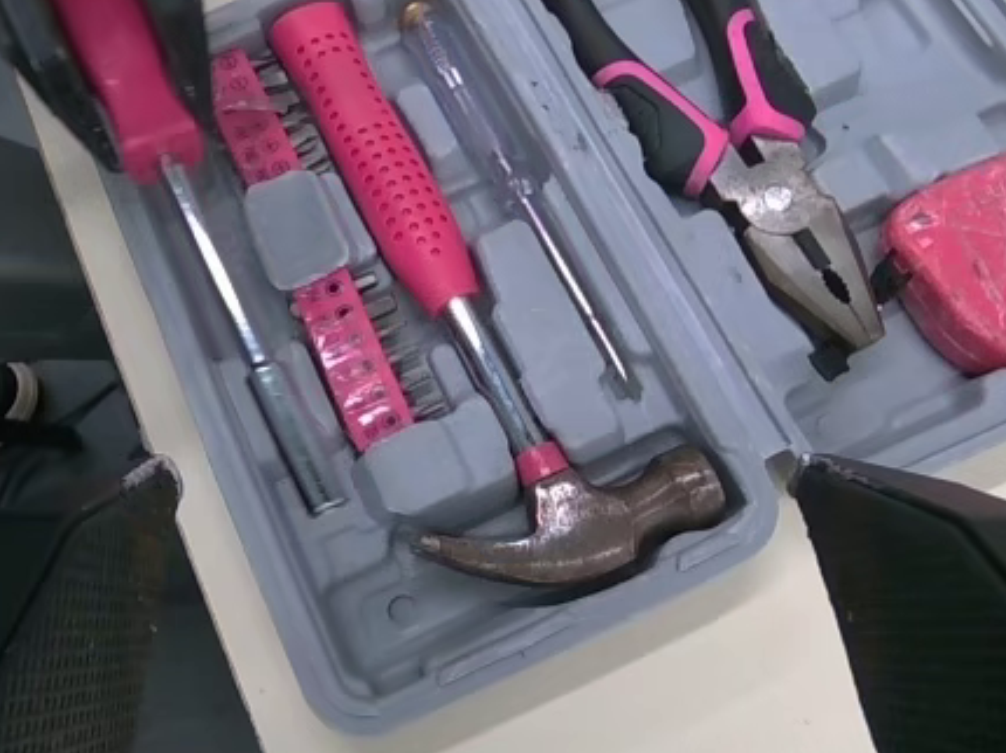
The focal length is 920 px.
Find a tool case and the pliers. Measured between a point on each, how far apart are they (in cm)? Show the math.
Tool case: pixel (929, 45), depth ≈ 25.8 cm
Pliers: pixel (784, 218), depth ≈ 23.9 cm
Gap across the image ≈ 7.3 cm
Depth gap = 25.8 - 23.9 = 1.9 cm
Distance = √(gap across the image² + depth gap²) = √(7.3² + 1.9²) = 7.5 cm
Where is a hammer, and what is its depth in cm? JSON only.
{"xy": [593, 534], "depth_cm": 21.7}
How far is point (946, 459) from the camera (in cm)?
22.3
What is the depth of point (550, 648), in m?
0.21
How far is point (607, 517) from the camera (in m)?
0.22
